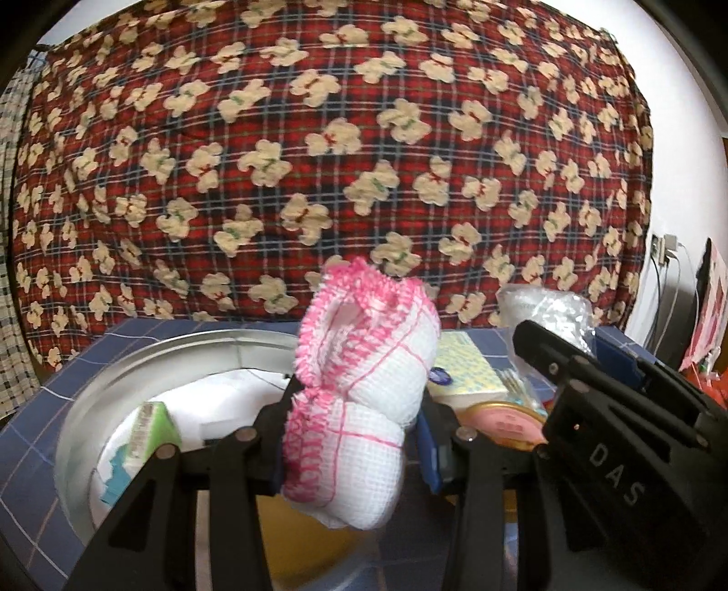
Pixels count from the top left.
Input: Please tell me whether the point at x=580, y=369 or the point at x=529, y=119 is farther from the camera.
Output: The point at x=529, y=119
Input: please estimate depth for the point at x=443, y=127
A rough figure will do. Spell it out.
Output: Three hundred thirty-six millimetres
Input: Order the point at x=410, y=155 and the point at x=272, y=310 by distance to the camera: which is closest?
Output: The point at x=410, y=155
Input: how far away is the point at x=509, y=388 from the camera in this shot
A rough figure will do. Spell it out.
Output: Two hundred seventy-two millimetres
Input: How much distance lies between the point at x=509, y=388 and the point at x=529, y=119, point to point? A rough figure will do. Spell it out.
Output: Four hundred fifty-nine millimetres
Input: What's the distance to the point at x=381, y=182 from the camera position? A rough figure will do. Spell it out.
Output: Three hundred sixty-six millimetres
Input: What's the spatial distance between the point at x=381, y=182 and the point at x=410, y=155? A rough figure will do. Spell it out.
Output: Sixty-two millimetres
